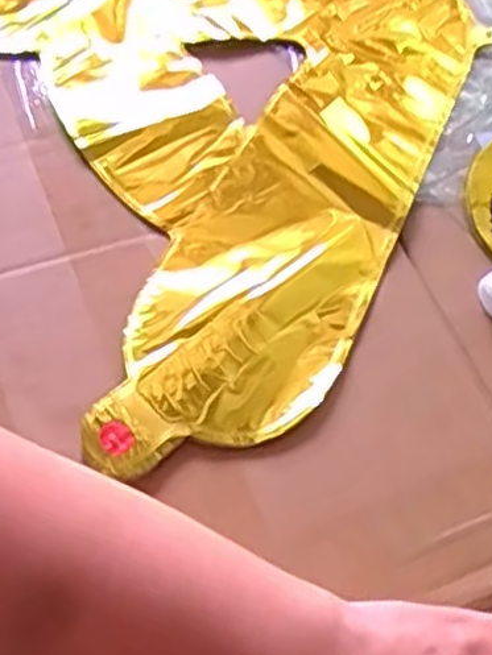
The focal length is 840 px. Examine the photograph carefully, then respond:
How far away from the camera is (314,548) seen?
15.25 inches

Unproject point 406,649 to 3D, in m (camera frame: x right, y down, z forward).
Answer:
(0.061, 0.121, 0.331)

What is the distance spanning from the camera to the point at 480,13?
22.91 inches

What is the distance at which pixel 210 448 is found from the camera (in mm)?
398

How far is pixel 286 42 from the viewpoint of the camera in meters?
0.549

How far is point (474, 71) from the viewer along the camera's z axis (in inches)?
21.62

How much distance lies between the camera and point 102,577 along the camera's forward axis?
0.293 meters

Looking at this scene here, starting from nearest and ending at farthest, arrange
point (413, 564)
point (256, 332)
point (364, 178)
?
point (413, 564), point (256, 332), point (364, 178)

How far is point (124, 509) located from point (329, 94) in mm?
321

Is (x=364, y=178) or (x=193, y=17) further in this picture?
(x=193, y=17)

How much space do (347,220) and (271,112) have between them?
9.0 centimetres

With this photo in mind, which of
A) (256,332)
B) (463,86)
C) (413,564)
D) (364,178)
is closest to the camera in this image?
(413,564)

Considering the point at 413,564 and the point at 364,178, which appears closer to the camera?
the point at 413,564

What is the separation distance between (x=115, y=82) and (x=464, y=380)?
274mm

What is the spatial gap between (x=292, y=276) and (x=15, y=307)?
0.147 metres

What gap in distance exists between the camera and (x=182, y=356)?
1.370 feet

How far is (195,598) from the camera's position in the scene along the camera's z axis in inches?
11.83

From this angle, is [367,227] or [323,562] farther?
[367,227]

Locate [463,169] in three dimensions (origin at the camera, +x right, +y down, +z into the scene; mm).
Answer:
(130, -95, 502)

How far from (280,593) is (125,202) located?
236 millimetres

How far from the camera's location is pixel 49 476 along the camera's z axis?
29.7 centimetres

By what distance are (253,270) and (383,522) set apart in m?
0.143

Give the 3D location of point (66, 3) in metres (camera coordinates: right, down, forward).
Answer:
(-0.127, -0.230, 0.577)
